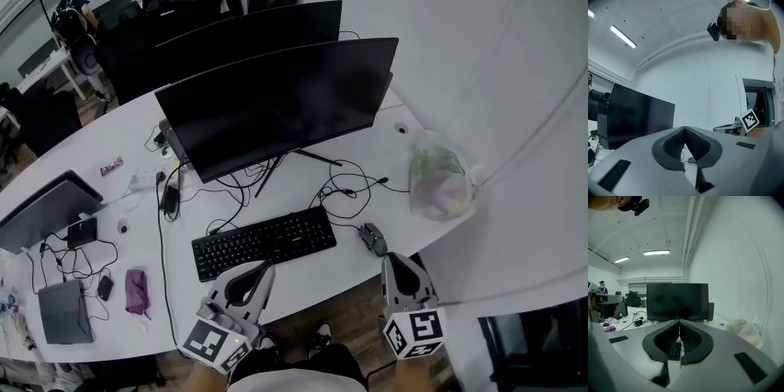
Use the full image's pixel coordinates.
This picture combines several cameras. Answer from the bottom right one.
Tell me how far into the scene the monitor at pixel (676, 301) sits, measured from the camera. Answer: ~0.52 m
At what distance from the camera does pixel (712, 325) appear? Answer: ~0.60 m
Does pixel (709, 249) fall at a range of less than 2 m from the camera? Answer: yes
